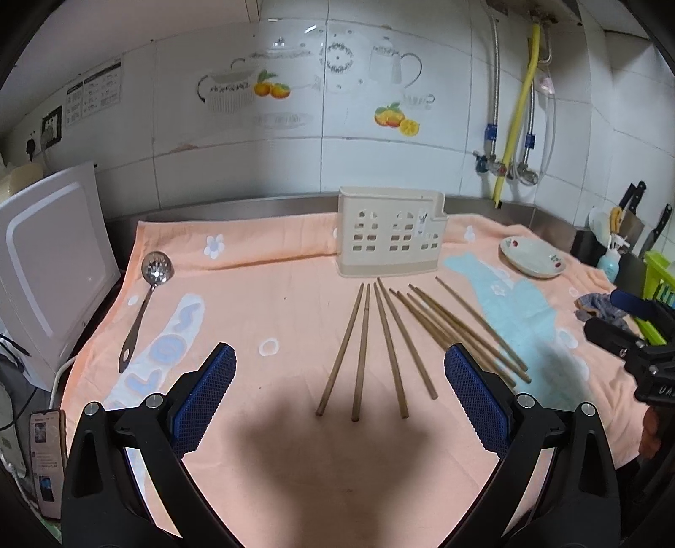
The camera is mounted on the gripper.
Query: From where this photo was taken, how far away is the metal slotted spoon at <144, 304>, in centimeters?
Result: ~34.0 centimeters
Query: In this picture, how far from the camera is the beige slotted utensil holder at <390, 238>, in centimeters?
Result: ~41.7 centimeters
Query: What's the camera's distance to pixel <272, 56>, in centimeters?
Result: ~32.9 centimeters
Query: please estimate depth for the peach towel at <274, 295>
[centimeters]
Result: ~38.7 centimeters
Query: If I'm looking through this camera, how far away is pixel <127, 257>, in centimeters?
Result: ~40.7 centimeters
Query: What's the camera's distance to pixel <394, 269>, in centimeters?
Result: ~44.9 centimeters
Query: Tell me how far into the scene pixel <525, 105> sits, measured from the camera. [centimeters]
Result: ~43.1 centimeters
